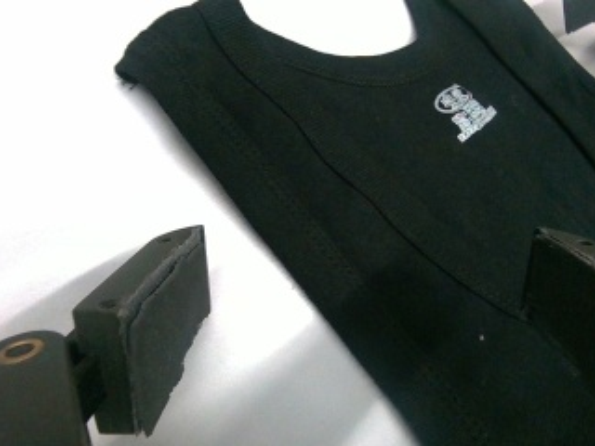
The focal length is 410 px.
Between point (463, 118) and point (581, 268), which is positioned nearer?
point (581, 268)

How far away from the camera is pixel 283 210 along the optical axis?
0.12 metres

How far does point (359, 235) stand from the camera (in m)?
0.13

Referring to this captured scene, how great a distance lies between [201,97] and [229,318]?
0.07 m

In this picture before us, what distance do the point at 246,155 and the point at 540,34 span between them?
0.625 feet

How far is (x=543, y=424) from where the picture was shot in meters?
0.11

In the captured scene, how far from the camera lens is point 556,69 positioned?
203mm

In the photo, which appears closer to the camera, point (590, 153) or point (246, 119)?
point (246, 119)

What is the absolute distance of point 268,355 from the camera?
0.11 metres

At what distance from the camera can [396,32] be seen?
186 mm

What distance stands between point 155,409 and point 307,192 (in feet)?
0.25

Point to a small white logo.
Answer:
(462,112)

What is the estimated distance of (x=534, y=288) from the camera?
0.09m

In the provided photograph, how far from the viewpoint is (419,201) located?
13.9 cm

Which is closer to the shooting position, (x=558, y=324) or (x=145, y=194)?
(x=558, y=324)

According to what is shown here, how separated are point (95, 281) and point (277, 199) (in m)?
0.05

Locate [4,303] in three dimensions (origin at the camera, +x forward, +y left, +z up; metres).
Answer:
(0.098, 0.067, -0.019)

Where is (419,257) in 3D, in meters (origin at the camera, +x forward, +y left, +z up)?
(0.128, -0.040, -0.011)
